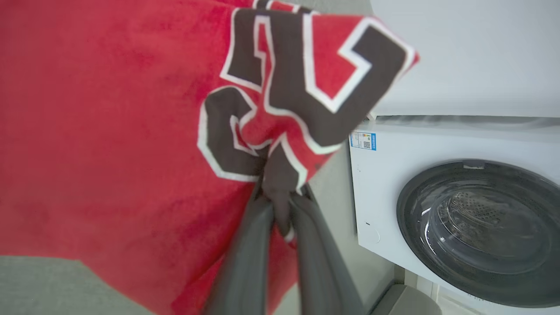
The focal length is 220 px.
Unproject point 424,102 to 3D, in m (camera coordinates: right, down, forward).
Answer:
(0.442, -0.163, 0.640)

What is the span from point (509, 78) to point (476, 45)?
132 mm

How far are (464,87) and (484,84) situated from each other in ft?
0.149

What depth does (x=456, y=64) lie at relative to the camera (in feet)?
1.748

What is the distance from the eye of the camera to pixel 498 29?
41.8 centimetres

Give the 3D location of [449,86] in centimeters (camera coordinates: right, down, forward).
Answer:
(49.1, -20.1, 60.3)

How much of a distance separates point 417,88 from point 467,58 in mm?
146

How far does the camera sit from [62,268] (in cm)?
12.6

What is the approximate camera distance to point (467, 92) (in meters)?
0.590

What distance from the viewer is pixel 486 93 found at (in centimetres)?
56.3

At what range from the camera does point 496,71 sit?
19.60 inches

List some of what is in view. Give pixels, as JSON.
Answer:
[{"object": "garment", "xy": [110, 131]}]

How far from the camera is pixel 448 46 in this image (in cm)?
50.2

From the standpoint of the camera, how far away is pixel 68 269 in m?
0.127
